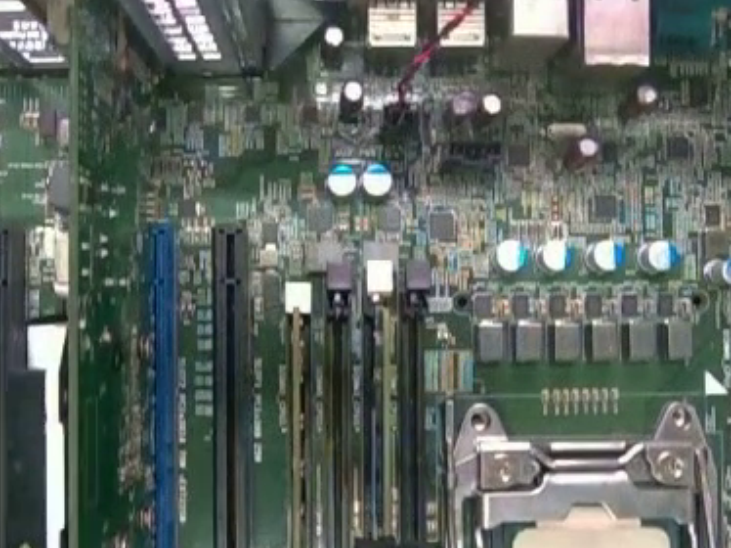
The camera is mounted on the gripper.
In terms of distance to the camera, between the spot at pixel column 112, row 226 and the processor socket at pixel column 587, row 531 the larger belongs to the processor socket at pixel column 587, row 531.
Between the spot at pixel column 100, row 151 and the spot at pixel column 395, row 83, the one lying at greater depth is the spot at pixel column 395, row 83.
The range from the camera to the motherboard at pixel column 546, row 171 is 21.8cm.
